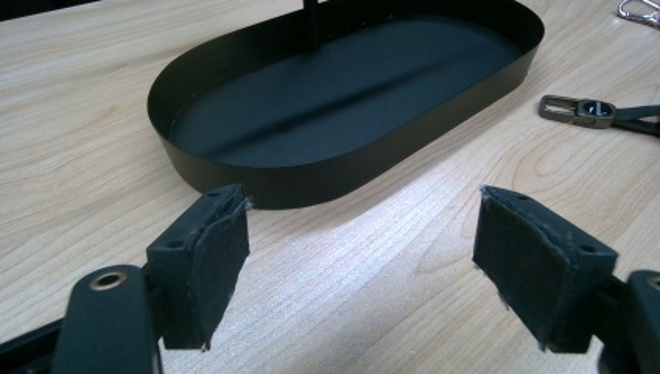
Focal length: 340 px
Please tell me the depth of the surface at (427,282) as seen from the camera. Write numbers in words. Fifteen centimetres
Find any tray wall and give the pixel. (343,175)
